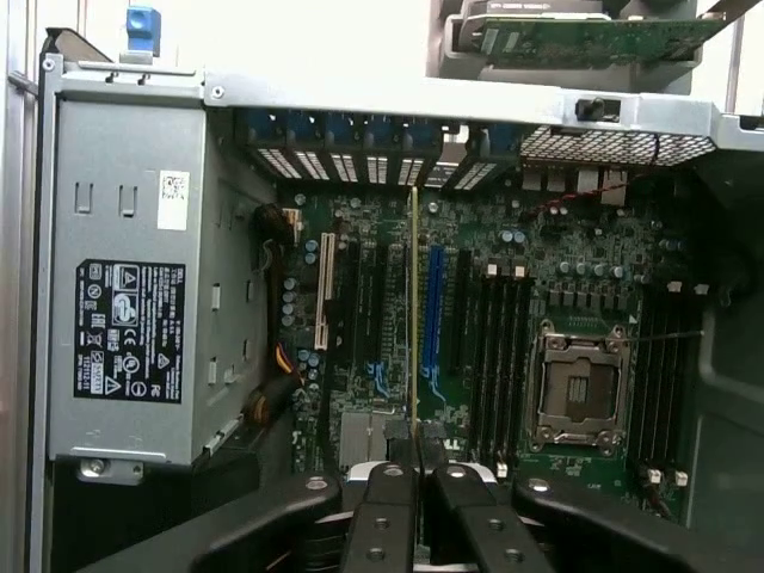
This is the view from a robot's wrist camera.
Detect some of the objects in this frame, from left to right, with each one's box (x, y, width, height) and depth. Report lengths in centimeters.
- blue plastic part: [125, 6, 36, 51]; 20.7 cm
- blue plastic part: [245, 110, 38, 34]; 24.1 cm
- blue plastic part: [286, 111, 30, 32]; 23.8 cm
- blue plastic part: [326, 113, 30, 33]; 23.9 cm
- blue plastic part: [365, 116, 29, 32]; 24.0 cm
- blue plastic part: [366, 363, 23, 36]; 34.6 cm
- blue plastic part: [408, 121, 31, 29]; 24.1 cm
- blue plastic part: [420, 246, 26, 156]; 34.8 cm
- blue plastic part: [487, 124, 35, 31]; 23.8 cm

